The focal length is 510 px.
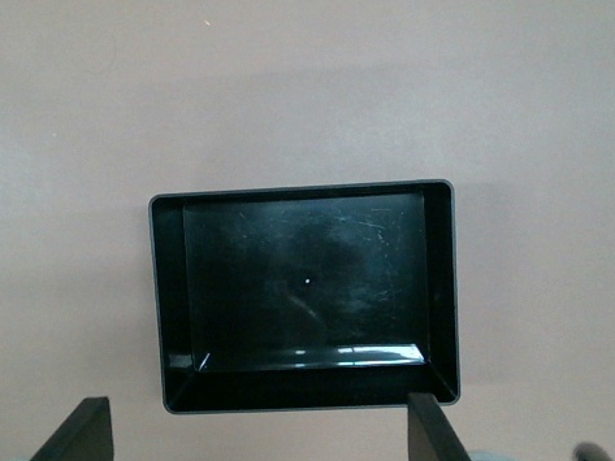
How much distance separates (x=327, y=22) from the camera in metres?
0.60

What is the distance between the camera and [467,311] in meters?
0.63

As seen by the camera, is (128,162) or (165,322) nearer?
(165,322)

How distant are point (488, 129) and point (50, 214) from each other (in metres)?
0.56

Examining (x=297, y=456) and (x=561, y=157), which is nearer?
(x=561, y=157)

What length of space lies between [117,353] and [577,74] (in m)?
0.67

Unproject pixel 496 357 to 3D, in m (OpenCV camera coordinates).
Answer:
(0.234, 0.158, 0.633)

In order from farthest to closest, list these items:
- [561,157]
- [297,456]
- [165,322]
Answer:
[297,456]
[561,157]
[165,322]

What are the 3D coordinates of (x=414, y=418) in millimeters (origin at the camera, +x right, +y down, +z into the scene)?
(30, 52, 142)

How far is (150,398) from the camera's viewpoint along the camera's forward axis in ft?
2.13

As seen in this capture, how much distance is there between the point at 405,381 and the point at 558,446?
227mm

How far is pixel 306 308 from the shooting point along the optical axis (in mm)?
634

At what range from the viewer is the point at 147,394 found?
0.65 metres

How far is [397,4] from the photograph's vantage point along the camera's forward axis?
0.60 metres

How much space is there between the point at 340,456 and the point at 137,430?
26.6 centimetres

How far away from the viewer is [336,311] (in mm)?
633

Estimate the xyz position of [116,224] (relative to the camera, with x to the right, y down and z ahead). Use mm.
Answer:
(-243, -8, 631)

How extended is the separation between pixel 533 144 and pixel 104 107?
52.8 centimetres

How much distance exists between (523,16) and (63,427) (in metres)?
0.64

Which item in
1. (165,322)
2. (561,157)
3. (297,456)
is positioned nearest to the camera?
(165,322)

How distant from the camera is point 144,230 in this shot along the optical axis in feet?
2.07

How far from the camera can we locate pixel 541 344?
2.066 feet

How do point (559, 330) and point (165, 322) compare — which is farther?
point (559, 330)
